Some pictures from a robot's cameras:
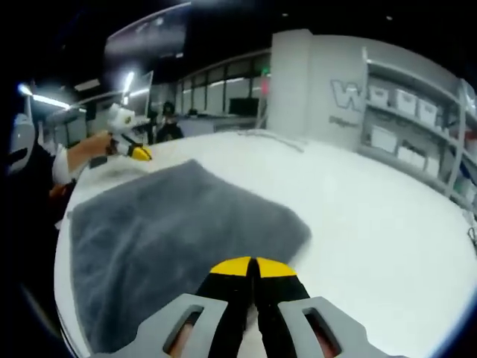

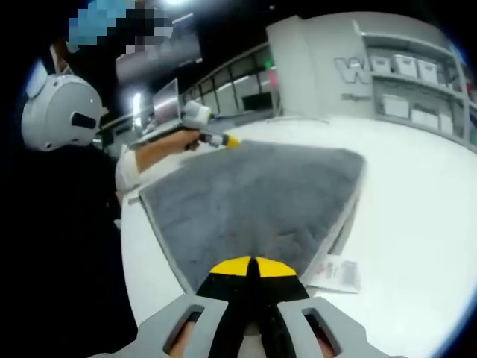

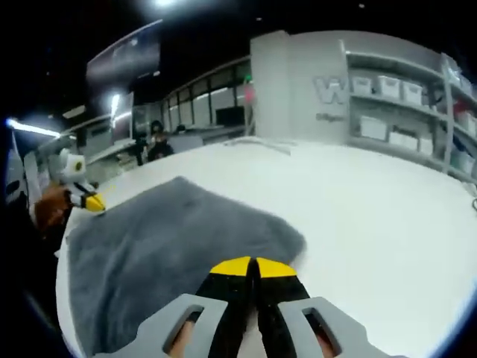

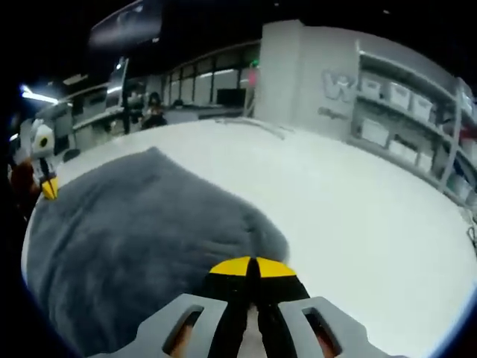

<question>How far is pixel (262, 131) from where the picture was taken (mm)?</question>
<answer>About 660 mm.</answer>
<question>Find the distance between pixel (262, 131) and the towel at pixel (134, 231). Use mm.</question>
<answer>My estimate is 634 mm.</answer>
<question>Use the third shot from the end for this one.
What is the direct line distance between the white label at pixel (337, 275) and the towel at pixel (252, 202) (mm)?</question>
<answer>Roughly 120 mm.</answer>
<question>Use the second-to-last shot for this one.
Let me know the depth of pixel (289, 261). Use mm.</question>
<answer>Depth: 149 mm.</answer>
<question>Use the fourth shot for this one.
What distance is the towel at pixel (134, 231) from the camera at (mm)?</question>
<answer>I'd estimate 119 mm.</answer>
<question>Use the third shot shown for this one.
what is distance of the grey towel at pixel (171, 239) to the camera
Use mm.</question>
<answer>That's 186 mm.</answer>
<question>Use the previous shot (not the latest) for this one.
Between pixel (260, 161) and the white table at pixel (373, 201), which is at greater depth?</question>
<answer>Pixel (260, 161), I'd say.</answer>
